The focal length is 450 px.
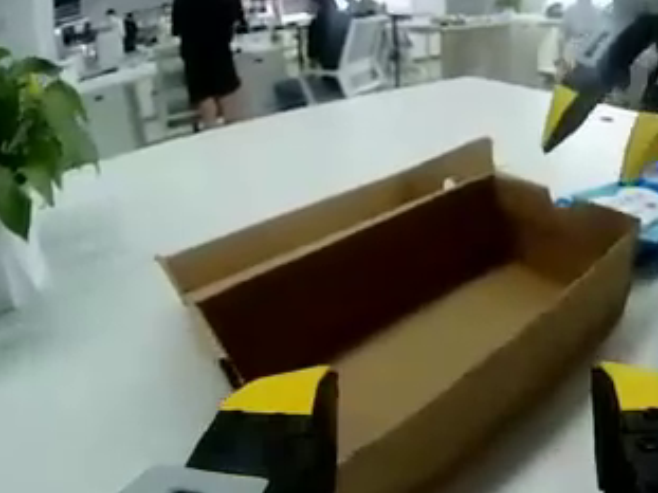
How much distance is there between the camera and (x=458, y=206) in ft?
1.242

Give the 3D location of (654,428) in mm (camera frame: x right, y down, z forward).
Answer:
(56, 38, 63)

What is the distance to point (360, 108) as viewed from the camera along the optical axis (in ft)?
3.366

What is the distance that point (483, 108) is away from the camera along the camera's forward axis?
0.912m

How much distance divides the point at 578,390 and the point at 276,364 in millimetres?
218

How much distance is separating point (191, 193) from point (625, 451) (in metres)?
0.705

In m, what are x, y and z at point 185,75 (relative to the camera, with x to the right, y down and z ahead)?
(-0.983, -1.023, 2.633)

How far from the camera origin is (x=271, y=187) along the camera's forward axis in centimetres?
67.2

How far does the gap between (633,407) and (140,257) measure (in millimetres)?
560

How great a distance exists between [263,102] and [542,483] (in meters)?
3.022

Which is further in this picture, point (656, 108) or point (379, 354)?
point (379, 354)

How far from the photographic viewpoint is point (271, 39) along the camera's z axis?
318.2cm

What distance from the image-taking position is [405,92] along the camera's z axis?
1139mm

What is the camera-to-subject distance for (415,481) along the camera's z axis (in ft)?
0.716

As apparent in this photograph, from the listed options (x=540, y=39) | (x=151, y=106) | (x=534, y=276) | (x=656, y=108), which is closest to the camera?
(x=656, y=108)

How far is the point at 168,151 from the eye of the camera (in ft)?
3.141

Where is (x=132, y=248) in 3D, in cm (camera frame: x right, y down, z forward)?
(-27.0, 1.2, 56.5)

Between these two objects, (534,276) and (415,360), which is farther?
(534,276)

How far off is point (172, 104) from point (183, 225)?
8.530 feet

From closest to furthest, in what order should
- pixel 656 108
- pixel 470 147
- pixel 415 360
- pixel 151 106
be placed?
pixel 656 108
pixel 415 360
pixel 470 147
pixel 151 106

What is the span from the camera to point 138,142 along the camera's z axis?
2.900m

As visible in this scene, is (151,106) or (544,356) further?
(151,106)

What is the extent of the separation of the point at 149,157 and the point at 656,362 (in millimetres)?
974
